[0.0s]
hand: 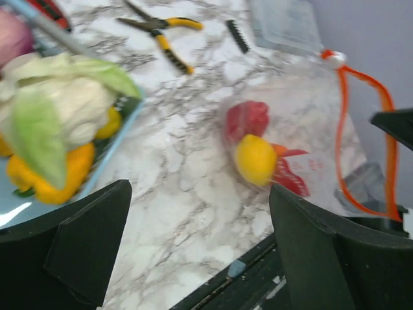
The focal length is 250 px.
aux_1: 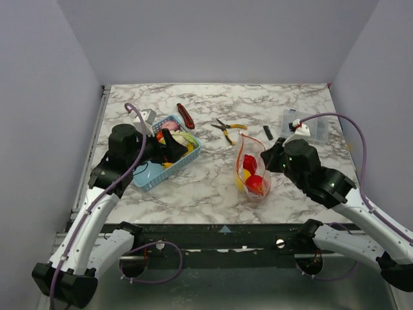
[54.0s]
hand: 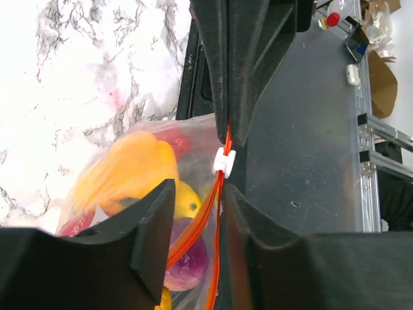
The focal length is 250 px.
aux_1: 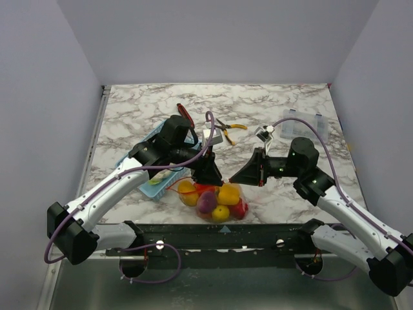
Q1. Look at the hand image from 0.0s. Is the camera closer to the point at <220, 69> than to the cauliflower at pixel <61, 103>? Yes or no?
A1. no

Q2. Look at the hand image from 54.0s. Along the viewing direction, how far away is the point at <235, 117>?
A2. 128 millimetres

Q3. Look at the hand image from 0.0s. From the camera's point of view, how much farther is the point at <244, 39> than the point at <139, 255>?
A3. 198 millimetres

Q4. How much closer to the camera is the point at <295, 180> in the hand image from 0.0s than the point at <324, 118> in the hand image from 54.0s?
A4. 240 millimetres

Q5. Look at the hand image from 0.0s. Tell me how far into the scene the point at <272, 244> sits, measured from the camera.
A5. 495 millimetres

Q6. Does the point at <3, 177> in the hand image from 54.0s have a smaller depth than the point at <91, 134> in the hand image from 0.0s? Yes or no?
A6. no

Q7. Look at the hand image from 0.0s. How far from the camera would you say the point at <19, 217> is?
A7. 295 millimetres

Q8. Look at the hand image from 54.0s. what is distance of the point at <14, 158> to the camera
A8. 301 millimetres

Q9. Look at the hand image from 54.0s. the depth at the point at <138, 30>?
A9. 418 millimetres

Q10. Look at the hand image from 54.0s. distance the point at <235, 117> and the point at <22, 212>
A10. 299 millimetres

